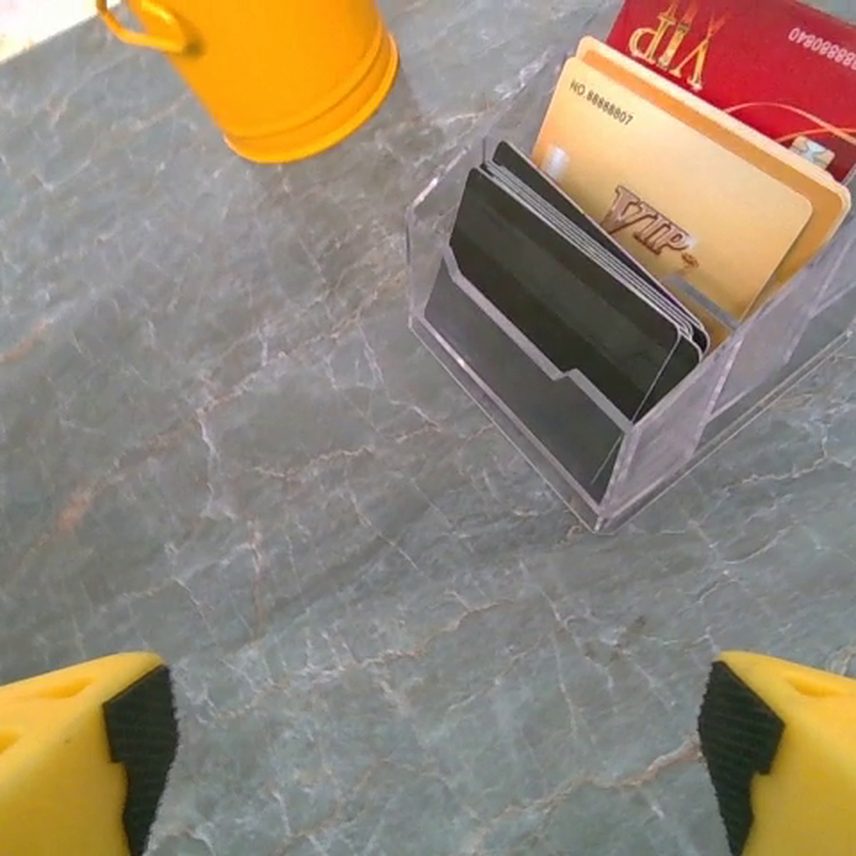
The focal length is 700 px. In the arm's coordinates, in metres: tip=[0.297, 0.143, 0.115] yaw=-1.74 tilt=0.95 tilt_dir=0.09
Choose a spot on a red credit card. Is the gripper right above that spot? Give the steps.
Red credit card: pixel (776, 63)
Where the gripper would land: (574, 719)
Offset right in the image ≈ 0.074 m
Offset up in the image ≈ 0.147 m
Image right, in the arm's axes = (cos(yaw), sin(yaw)) = (cos(-1.74), sin(-1.74)) = (-0.168, -0.986)
Image up, in the arm's axes = (-sin(yaw), cos(yaw)) = (0.986, -0.168)
Move = offset right × image right + offset up × image up = 0.074 × (-0.168, -0.986) + 0.147 × (0.986, -0.168) = (0.133, -0.098) m
Target = tip + move = (0.297, 0.143) + (0.133, -0.098) = (0.430, 0.045) m
Distance to move = √(0.133² + (-0.098)²) = 0.165 m
Lined up (within 0.02 m)? 0.165 ≥ 0.02, so no
